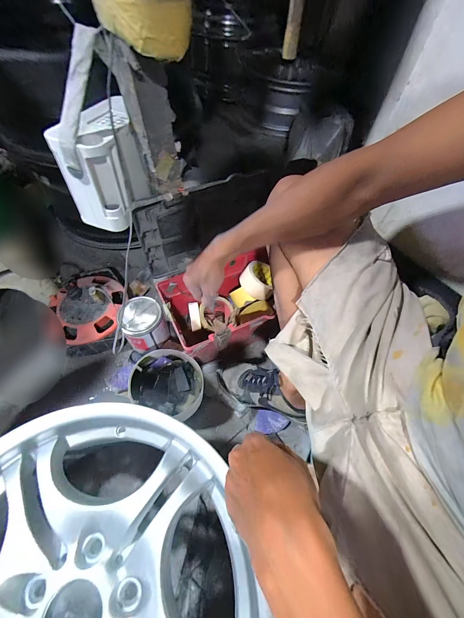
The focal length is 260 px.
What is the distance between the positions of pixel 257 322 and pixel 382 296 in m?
0.268

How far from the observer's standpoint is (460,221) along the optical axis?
388mm

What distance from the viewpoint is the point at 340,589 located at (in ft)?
0.480

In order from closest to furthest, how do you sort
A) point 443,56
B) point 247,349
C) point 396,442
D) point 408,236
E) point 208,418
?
point 396,442 → point 443,56 → point 408,236 → point 208,418 → point 247,349

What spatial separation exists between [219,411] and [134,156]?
21.89 inches

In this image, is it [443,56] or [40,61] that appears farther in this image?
[40,61]

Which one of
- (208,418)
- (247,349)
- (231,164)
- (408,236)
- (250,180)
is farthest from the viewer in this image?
(231,164)

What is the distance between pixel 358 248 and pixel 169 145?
1.172 ft

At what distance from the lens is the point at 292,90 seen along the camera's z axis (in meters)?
0.902

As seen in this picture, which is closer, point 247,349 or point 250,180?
point 250,180

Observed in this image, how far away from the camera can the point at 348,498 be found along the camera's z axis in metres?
0.303

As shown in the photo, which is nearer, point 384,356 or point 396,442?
point 396,442

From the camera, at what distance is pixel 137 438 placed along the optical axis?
413mm

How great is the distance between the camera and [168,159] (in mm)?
458

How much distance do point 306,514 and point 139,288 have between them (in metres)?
0.722

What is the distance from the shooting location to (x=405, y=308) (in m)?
0.366

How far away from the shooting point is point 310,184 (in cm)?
33.8

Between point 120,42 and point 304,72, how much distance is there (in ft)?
2.730

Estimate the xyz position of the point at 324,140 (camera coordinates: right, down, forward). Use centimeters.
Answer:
(31.5, -57.3, 87.9)

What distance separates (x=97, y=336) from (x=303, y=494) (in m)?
0.573

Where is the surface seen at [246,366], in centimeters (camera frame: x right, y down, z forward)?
(3.6, 14.4, 64.5)

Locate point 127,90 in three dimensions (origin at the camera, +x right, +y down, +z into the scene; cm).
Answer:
(-15.2, -31.7, 37.6)

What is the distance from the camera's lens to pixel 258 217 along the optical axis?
39.1cm
